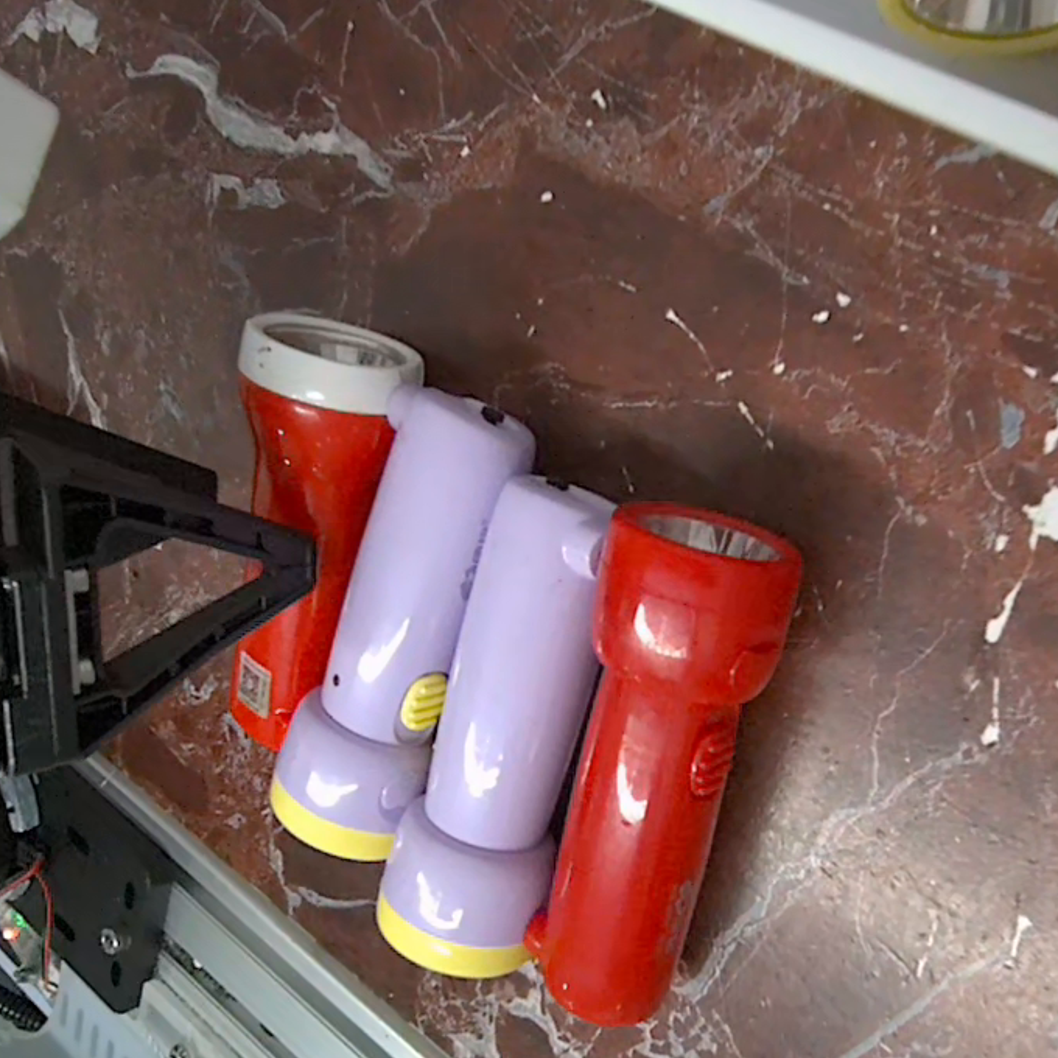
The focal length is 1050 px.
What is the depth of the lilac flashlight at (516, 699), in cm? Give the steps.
True size ≈ 12.1 cm
Endpoints: (440, 973), (575, 489)
Size in pixels = √((575 − 440)² + (973 − 489)²) = 502 px
Distance = focal length × true size ÷ size in pixels = 1050 × 12.1 ÷ 502 = 25.3 cm
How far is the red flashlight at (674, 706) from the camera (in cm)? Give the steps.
True size ≈ 12.0 cm
Endpoints: (610, 1025), (713, 514)
Size in pixels = √((713 − 610)² + (1025 − 514)²) = 521 px
Distance = focal length × true size ÷ size in pixels = 1050 × 12.0 ÷ 521 = 24.2 cm
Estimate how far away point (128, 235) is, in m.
0.364
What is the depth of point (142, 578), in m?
0.387
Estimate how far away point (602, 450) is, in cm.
28.0
